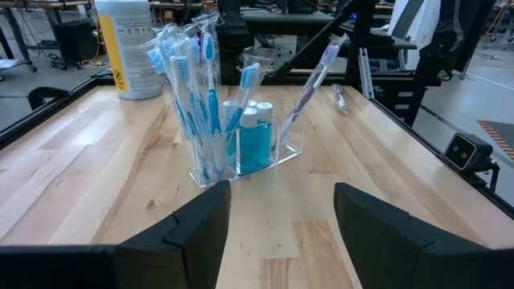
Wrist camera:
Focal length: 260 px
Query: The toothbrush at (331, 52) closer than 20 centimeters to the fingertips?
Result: no
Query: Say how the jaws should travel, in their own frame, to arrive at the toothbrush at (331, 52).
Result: 10.0 centimeters right; 5.6 centimeters up; 33.0 centimeters forward
